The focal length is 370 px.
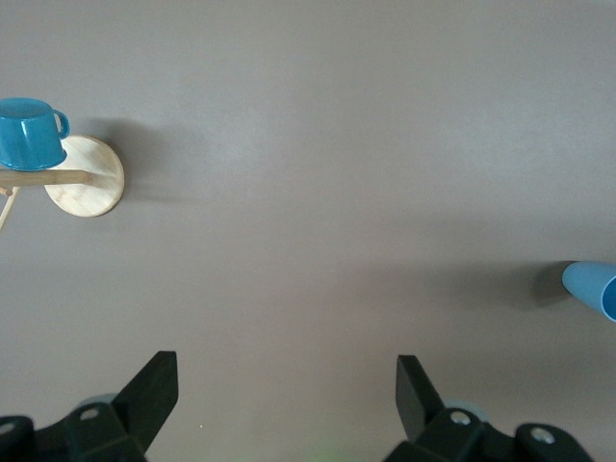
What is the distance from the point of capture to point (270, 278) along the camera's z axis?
63.0 cm

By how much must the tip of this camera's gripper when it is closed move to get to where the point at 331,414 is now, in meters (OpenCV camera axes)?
(0.047, 0.261, 0.506)

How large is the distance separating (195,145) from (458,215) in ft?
1.439

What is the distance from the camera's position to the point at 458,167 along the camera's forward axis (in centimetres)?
59.1

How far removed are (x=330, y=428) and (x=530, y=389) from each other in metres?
0.362

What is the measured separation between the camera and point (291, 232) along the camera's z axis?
61.6 centimetres

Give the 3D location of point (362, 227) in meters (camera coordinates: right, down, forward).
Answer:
(0.084, -0.012, 0.612)

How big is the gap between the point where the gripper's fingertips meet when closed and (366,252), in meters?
0.467

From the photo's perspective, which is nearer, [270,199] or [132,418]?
[132,418]

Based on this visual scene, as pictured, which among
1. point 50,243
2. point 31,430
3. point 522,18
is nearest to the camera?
point 31,430

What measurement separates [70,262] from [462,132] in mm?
685

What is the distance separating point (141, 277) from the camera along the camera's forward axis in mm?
637

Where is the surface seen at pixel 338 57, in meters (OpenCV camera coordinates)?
(0.042, -0.272, 0.568)

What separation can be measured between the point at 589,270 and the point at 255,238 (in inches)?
20.72

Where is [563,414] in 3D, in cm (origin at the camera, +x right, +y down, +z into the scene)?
(44.9, 31.9, 65.8)

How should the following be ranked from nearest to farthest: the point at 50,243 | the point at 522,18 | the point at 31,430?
the point at 31,430
the point at 522,18
the point at 50,243

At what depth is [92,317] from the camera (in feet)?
2.137

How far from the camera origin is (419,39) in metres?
0.561

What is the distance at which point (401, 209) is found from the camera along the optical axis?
23.82 inches

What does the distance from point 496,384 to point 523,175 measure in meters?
0.364

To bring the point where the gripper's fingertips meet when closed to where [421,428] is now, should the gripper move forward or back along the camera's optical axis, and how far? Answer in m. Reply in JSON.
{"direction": "back", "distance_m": 0.048}

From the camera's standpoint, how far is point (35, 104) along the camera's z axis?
1.520 ft

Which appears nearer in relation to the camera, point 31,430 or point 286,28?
point 31,430

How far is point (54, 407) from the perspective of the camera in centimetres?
68.3

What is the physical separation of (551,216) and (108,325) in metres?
0.774

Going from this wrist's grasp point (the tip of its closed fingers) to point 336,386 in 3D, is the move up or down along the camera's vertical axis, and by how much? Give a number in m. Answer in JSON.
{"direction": "down", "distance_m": 0.207}

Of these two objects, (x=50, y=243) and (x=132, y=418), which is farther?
(x=50, y=243)
